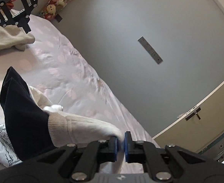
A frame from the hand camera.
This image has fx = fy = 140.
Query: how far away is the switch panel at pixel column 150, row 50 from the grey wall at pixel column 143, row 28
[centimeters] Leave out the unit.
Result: 31
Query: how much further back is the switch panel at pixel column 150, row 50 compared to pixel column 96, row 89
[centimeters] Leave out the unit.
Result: 81
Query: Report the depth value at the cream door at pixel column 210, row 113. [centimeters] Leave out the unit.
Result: 165
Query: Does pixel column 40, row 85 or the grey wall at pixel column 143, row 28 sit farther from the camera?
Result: grey wall at pixel column 143, row 28
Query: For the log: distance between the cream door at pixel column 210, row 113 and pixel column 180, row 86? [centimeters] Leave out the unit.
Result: 59
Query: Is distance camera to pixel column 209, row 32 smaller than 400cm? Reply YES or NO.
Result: YES.
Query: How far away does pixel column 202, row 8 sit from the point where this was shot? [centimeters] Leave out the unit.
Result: 152
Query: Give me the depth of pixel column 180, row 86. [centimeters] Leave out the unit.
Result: 181
